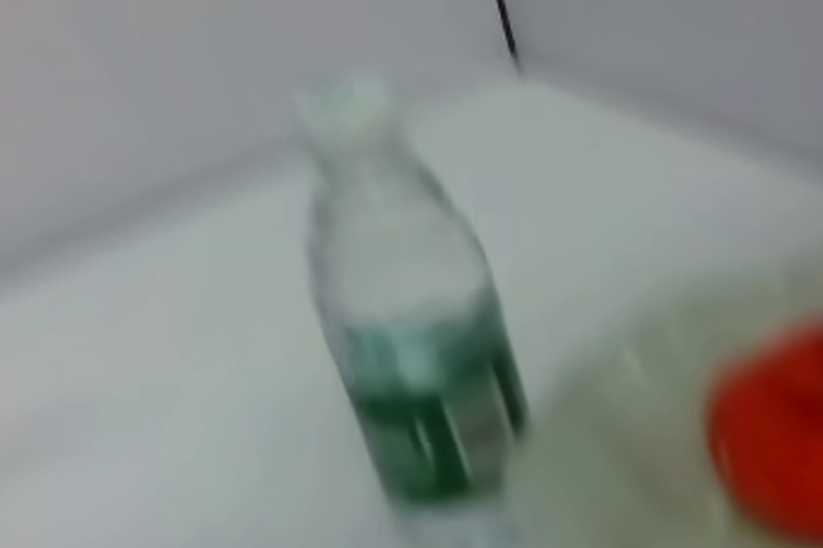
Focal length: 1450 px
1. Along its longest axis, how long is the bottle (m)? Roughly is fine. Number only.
0.15
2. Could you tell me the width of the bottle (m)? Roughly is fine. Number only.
0.06
